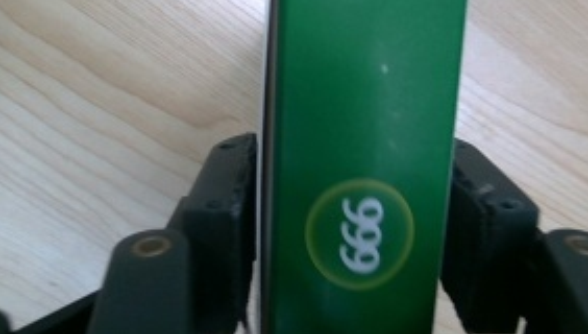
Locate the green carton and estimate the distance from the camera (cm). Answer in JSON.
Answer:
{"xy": [368, 155], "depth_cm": 7.0}

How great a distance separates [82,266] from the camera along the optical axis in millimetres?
212

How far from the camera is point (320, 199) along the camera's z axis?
71 millimetres

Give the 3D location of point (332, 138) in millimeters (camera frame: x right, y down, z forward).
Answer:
(6, -4, 69)

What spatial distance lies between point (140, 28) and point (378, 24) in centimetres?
15.4

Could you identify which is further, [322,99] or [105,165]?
[105,165]

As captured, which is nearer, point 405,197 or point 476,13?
point 405,197

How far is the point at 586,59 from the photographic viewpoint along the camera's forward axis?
0.212m

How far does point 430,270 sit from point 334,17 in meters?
0.043

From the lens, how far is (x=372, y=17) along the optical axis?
0.213ft

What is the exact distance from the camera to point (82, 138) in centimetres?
20.0

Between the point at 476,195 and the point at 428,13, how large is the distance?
3.3 centimetres

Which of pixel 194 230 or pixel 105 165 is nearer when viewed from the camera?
pixel 194 230

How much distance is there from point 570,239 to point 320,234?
0.040 meters

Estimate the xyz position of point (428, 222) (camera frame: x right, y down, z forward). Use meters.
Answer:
(0.022, 0.009, 0.073)

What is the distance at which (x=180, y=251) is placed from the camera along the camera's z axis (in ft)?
0.226

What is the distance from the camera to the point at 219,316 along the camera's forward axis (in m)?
0.079

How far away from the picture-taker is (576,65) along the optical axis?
0.212 metres
